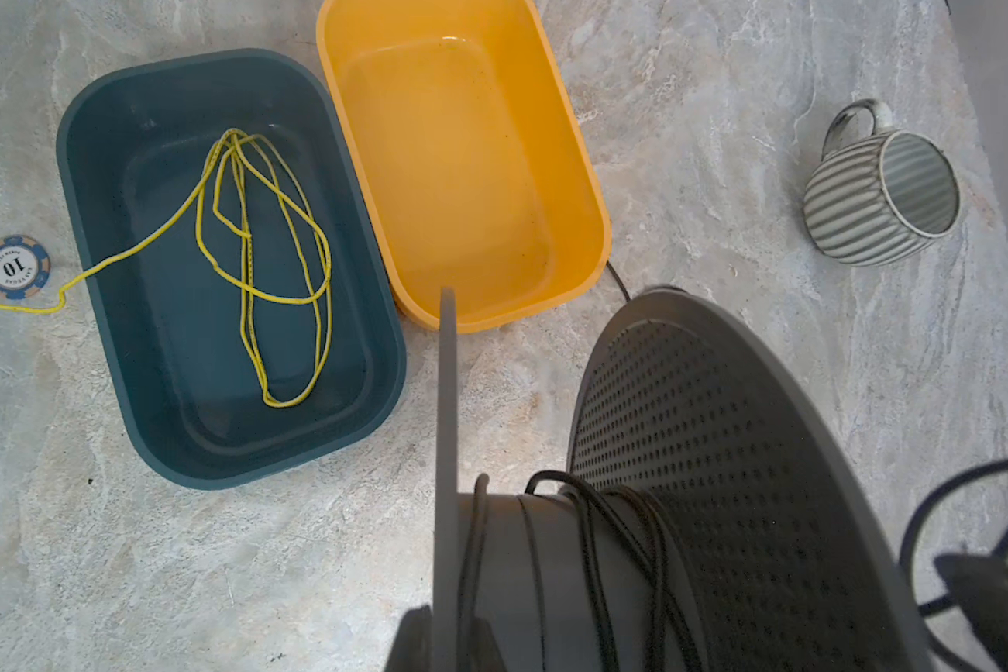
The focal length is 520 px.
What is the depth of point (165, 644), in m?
0.334
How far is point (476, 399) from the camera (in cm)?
39.7
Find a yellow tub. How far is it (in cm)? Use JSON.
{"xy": [476, 176], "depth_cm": 42.0}
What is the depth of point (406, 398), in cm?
38.7
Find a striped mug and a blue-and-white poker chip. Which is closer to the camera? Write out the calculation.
Striped mug: at (879, 173), depth ≈ 40.9 cm
Blue-and-white poker chip: at (17, 263), depth ≈ 34.5 cm
Depths: 34.5 < 40.9
Closer to the camera: blue-and-white poker chip
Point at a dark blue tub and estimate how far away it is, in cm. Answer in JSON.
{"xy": [146, 121], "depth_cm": 34.7}
